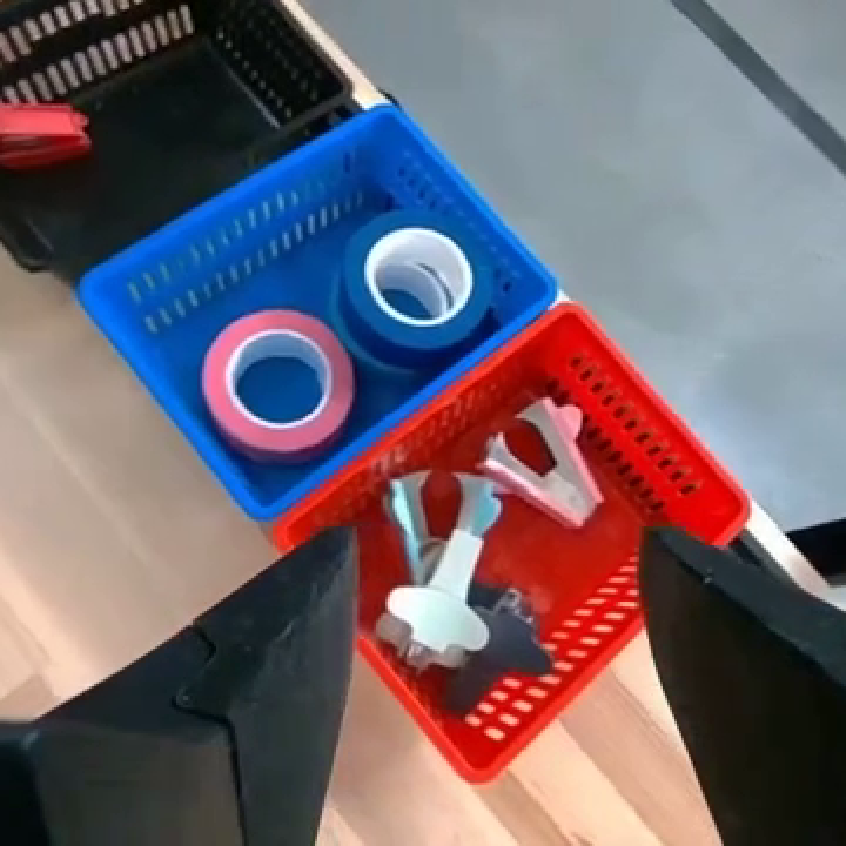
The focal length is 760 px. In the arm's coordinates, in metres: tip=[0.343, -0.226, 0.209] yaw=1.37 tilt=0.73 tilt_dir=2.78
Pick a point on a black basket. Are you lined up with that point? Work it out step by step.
Black basket: pixel (118, 95)
Where the gripper would land if lowered vertically: (396, 650)
Offset right in the picture ≈ -0.138 m
Offset up in the picture ≈ 0.253 m
Picture right, in the arm's axes = (cos(yaw), sin(yaw)) = (cos(1.37), sin(1.37)) = (0.199, 0.980)
Picture up, in the arm's axes = (-sin(yaw), cos(yaw)) = (-0.980, 0.199)
Move = offset right × picture right + offset up × picture up = -0.138 × (0.199, 0.980) + 0.253 × (-0.980, 0.199) = (-0.275, -0.085) m
New position = tip + move = (0.343, -0.226) + (-0.275, -0.085) = (0.068, -0.311) m
Distance to move = √((-0.275)² + (-0.085)²) = 0.288 m
Lined up (within 0.02 m)? 0.288 ≥ 0.02, so no
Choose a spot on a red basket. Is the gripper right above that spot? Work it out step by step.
Red basket: pixel (612, 504)
Where the gripper would land if lowered vertically: (396, 650)
Offset right in the picture ≈ 0.098 m
Offset up in the picture ≈ 0.067 m
Picture right, in the arm's axes = (cos(yaw), sin(yaw)) = (cos(1.37), sin(1.37)) = (0.199, 0.980)
Picture up, in the arm's axes = (-sin(yaw), cos(yaw)) = (-0.980, 0.199)
Move = offset right × picture right + offset up × picture up = 0.098 × (0.199, 0.980) + 0.067 × (-0.980, 0.199) = (-0.046, 0.109) m
New position = tip + move = (0.343, -0.226) + (-0.046, 0.109) = (0.297, -0.117) m
Distance to move = √((-0.046)² + 0.109²) = 0.118 m
Lined up (within 0.02 m)? 0.118 ≥ 0.02, so no
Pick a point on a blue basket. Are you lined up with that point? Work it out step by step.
Blue basket: pixel (287, 283)
Where the gripper would land if lowered vertically: (396, 650)
Offset right in the picture ≈ -0.051 m
Offset up in the picture ≈ 0.160 m
Picture right, in the arm's axes = (cos(yaw), sin(yaw)) = (cos(1.37), sin(1.37)) = (0.199, 0.980)
Picture up, in the arm's axes = (-sin(yaw), cos(yaw)) = (-0.980, 0.199)
Move = offset right × picture right + offset up × picture up = -0.051 × (0.199, 0.980) + 0.160 × (-0.980, 0.199) = (-0.167, -0.018) m
New position = tip + move = (0.343, -0.226) + (-0.167, -0.018) = (0.176, -0.244) m
Distance to move = √((-0.167)² + (-0.018)²) = 0.168 m
Lined up (within 0.02 m)? 0.168 ≥ 0.02, so no
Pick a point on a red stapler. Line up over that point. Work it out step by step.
Red stapler: pixel (36, 132)
Where the gripper would land if lowered vertically: (396, 650)
Offset right in the picture ≈ -0.161 m
Offset up in the picture ≈ 0.210 m
Picture right, in the arm's axes = (cos(yaw), sin(yaw)) = (cos(1.37), sin(1.37)) = (0.199, 0.980)
Picture up, in the arm's axes = (-sin(yaw), cos(yaw)) = (-0.980, 0.199)
Move = offset right × picture right + offset up × picture up = -0.161 × (0.199, 0.980) + 0.210 × (-0.980, 0.199) = (-0.238, -0.116) m
New position = tip + move = (0.343, -0.226) + (-0.238, -0.116) = (0.105, -0.342) m
Distance to move = √((-0.238)² + (-0.116)²) = 0.265 m
Lined up before moving (within 0.02 m)? 0.265 ≥ 0.02, so no
